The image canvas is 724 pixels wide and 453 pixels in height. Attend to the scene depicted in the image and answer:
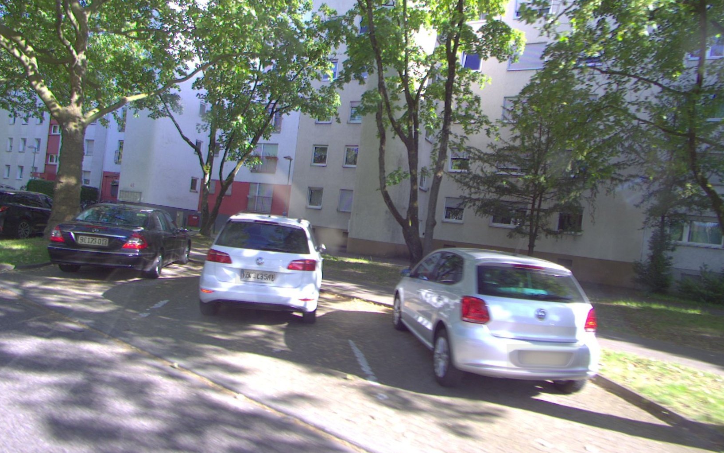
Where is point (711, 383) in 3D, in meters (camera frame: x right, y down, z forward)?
(4.65, 2.00, 5.53)

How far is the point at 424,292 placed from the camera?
18.8 feet

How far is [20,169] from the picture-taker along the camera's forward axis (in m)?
47.2

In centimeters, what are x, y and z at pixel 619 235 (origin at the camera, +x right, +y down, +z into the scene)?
(1251, 41, 2070)

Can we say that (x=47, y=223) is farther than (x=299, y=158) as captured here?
No

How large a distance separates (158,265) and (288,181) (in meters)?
21.5

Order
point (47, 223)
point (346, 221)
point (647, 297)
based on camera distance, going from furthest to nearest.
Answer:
point (346, 221)
point (647, 297)
point (47, 223)

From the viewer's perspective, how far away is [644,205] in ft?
66.6

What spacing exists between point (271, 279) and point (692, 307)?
49.5ft

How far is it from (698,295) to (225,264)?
17955 mm

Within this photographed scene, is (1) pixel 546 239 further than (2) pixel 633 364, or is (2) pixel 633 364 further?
(1) pixel 546 239

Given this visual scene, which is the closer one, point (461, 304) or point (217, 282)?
point (461, 304)

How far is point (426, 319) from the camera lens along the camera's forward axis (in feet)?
18.1

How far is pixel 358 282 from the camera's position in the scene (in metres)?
11.7

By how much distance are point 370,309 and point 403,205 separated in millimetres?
14608

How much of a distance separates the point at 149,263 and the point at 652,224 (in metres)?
21.0

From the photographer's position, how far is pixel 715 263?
18.8m

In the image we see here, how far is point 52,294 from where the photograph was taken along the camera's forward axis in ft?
22.9

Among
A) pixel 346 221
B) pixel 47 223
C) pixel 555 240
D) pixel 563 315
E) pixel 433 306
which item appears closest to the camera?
pixel 563 315

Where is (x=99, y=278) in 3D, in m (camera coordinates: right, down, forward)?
(-5.07, 0.98, 8.67)

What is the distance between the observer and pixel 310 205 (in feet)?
97.0

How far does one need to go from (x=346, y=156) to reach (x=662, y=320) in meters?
21.1

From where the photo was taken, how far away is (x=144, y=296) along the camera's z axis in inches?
295
